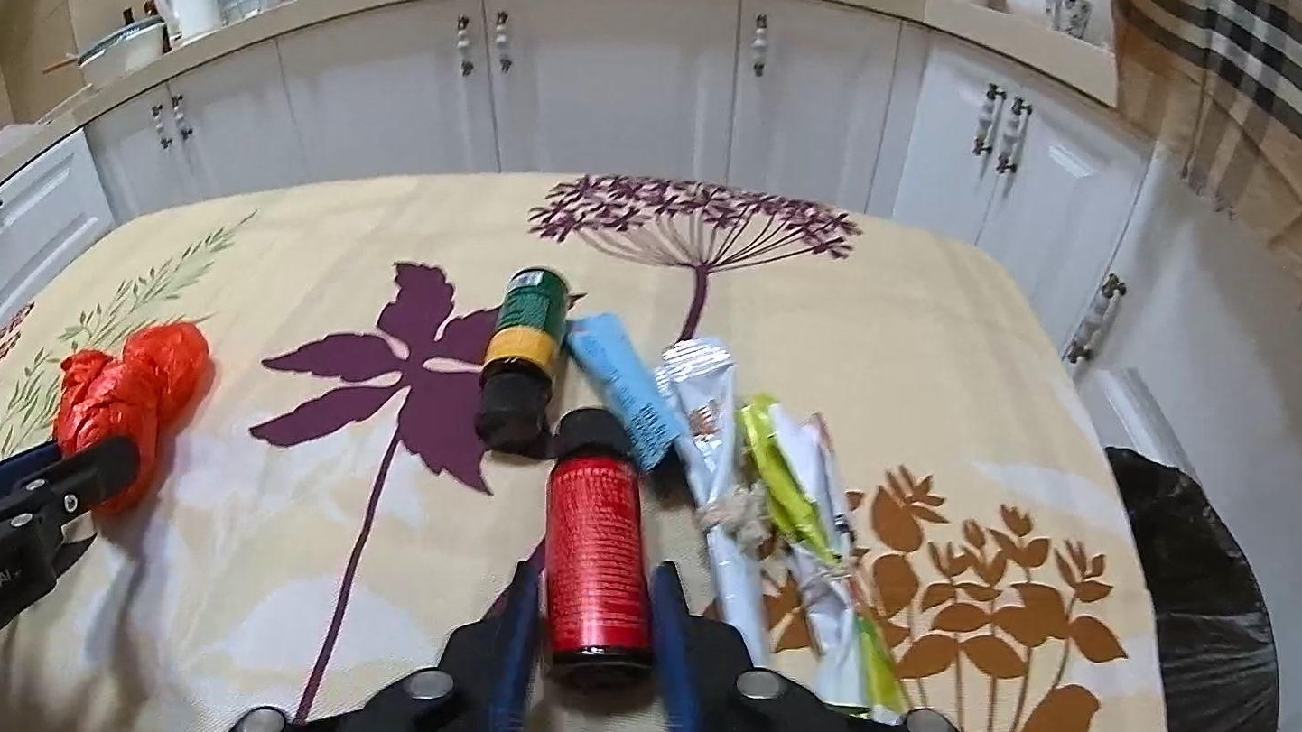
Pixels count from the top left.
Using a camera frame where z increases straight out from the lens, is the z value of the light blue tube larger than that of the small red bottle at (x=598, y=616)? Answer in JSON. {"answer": "yes"}
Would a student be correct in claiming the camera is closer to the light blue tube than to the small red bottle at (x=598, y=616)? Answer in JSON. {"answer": "no"}
